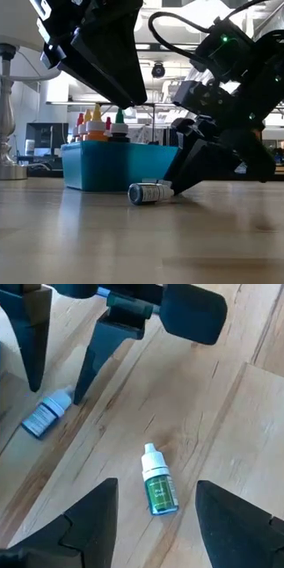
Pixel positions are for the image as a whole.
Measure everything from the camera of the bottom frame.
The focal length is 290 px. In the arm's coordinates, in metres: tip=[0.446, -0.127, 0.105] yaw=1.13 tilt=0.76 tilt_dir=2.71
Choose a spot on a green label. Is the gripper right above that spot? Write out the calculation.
Green label: pixel (158, 484)
Going straight down, the gripper lands at: (154, 525)
Gap right in the image ≈ 0.003 m
Gap up in the image ≈ 0.024 m
Image right, in the arm's axes = (cos(yaw), sin(yaw)) = (cos(1.13), sin(1.13)) = (0.427, 0.904)
Image up, in the arm's axes = (-sin(yaw), cos(yaw)) = (-0.904, 0.427)
Move = gap right × image right + gap up × image up = 0.003 × (0.427, 0.904) + 0.024 × (-0.904, 0.427) = (-0.020, 0.013) m
Goal = tip + move = (0.446, -0.127) + (-0.020, 0.013) = (0.426, -0.114) m
Distance to move = √((-0.020)² + 0.013²) = 0.024 m
Lined up (within 0.02 m)? 0.024 ≥ 0.02, so no
